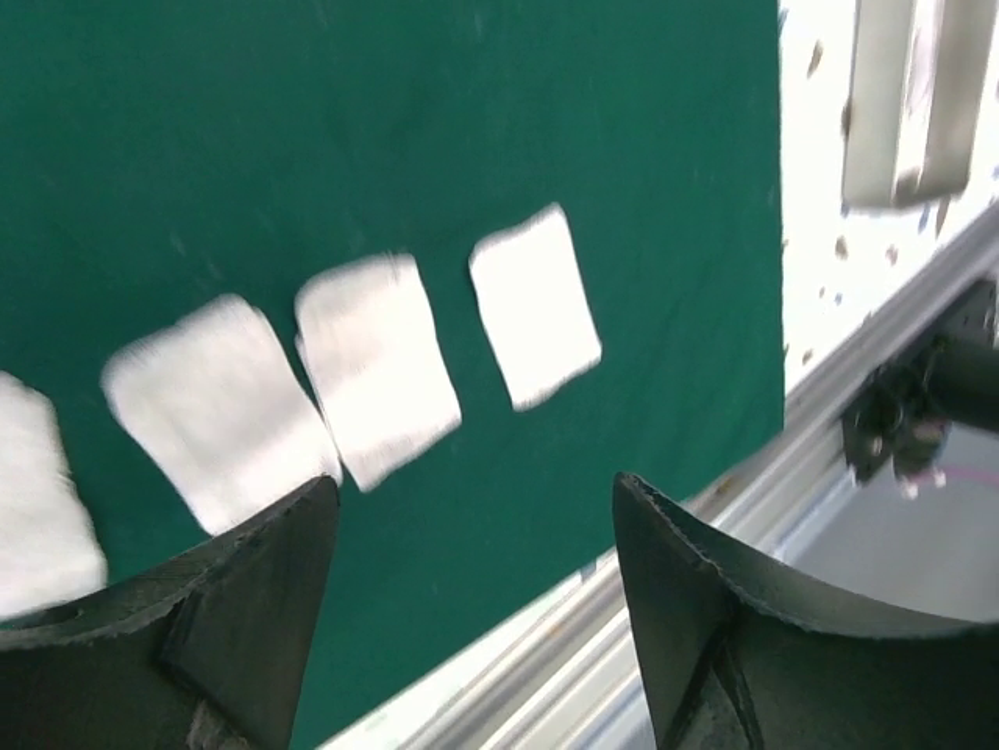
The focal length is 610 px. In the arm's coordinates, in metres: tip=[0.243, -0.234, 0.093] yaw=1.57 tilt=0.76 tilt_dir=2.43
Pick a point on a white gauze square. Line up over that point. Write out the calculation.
White gauze square: at (525, 272)
Spot straight below the gripper: (360, 392)
Error right in the image ~ 0.070 m
Error up in the image ~ 0.038 m
Image right, in the arm's axes = (cos(yaw), sin(yaw)) = (cos(1.57), sin(1.57)) = (0.001, 1.000)
Image up, in the arm's axes = (-sin(yaw), cos(yaw)) = (-1.000, 0.001)
Move = error right * image right + error up * image up = 0.070 * (0.001, 1.000) + 0.038 * (-1.000, 0.001) = (-0.038, 0.070) m
Goal = tip + move = (0.243, -0.234) + (-0.038, 0.070) = (0.205, -0.164) m
Distance to move = sqrt((-0.038)**2 + 0.070**2) = 0.080 m
Lined up already (within 0.02 m)? 0.080 >= 0.02, so no
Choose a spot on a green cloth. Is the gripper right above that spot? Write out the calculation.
Green cloth: at (199, 149)
Spot straight below the gripper: (360, 392)
Error right in the image ~ -0.042 m
Error up in the image ~ 0.078 m
Image right, in the arm's axes = (cos(yaw), sin(yaw)) = (cos(1.57), sin(1.57)) = (0.001, 1.000)
Image up, in the arm's axes = (-sin(yaw), cos(yaw)) = (-1.000, 0.001)
Move = error right * image right + error up * image up = -0.042 * (0.001, 1.000) + 0.078 * (-1.000, 0.001) = (-0.078, -0.042) m
Goal = tip + move = (0.243, -0.234) + (-0.078, -0.042) = (0.165, -0.276) m
Distance to move = sqrt((-0.078)**2 + (-0.042)**2) = 0.089 m
Lined up (within 0.02 m)? 0.089 >= 0.02, so no
